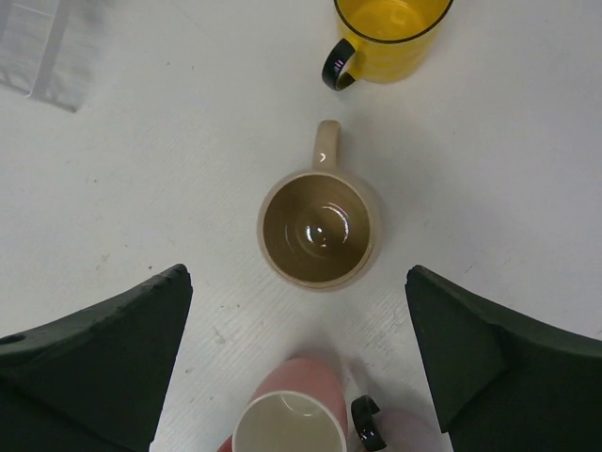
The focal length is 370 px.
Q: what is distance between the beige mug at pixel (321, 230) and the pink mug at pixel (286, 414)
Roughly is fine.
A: 177 millimetres
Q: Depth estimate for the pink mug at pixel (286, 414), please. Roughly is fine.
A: 344 millimetres
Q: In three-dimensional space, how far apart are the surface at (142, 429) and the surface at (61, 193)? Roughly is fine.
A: 373 millimetres
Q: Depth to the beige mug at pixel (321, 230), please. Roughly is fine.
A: 348 millimetres
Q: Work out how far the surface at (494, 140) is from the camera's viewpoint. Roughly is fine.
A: 332 millimetres
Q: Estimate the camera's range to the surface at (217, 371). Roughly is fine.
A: 366 millimetres
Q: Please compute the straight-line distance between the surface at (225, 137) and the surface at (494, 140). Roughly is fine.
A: 255 millimetres
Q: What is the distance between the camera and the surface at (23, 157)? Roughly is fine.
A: 399 millimetres
